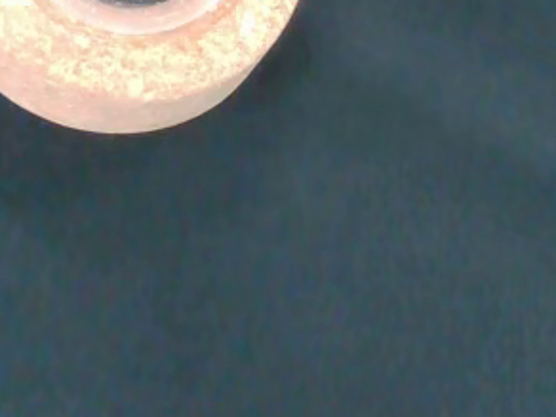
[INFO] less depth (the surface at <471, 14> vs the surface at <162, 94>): surface at <162, 94>
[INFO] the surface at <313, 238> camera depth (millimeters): 275
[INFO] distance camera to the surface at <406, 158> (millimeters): 285
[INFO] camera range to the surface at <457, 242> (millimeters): 285
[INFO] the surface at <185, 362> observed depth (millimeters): 262
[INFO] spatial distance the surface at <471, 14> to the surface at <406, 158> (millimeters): 45
